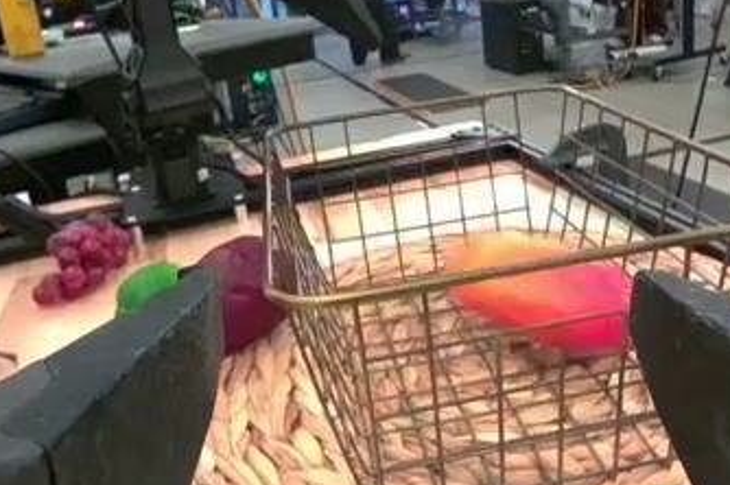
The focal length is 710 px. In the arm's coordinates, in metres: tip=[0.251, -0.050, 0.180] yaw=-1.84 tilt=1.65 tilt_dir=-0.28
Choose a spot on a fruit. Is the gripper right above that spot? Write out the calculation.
Fruit: at (538, 291)
Going straight down, the gripper lands: below the picture
Gap right in the picture ≈ 0.067 m
Gap up in the picture ≈ 0.259 m
Picture right, in the arm's axes = (cos(yaw), sin(yaw)) = (cos(-1.84), sin(-1.84)) = (-0.266, -0.964)
Picture up, in the arm's axes = (-sin(yaw), cos(yaw)) = (0.964, -0.266)
Move = gap right × picture right + gap up × picture up = 0.067 × (-0.266, -0.964) + 0.259 × (0.964, -0.266) = (0.232, -0.133) m
Goal = tip + move = (0.251, -0.050) + (0.232, -0.133) = (0.483, -0.183) m
Length of the move = √(0.232² + (-0.133)²) = 0.267 m
Lined up (within 0.02 m)? 0.267 ≥ 0.02, so no
